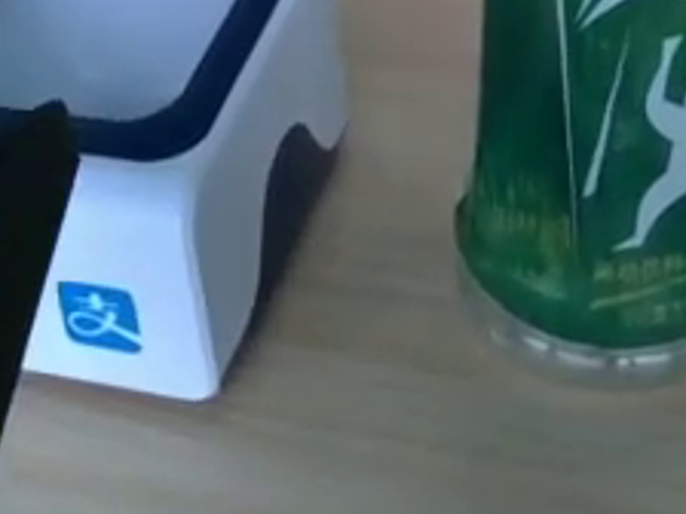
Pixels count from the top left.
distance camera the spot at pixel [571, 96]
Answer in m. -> About 0.176 m
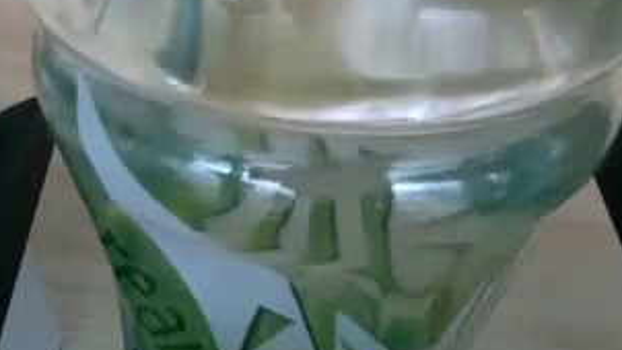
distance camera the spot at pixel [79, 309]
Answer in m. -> About 0.236 m
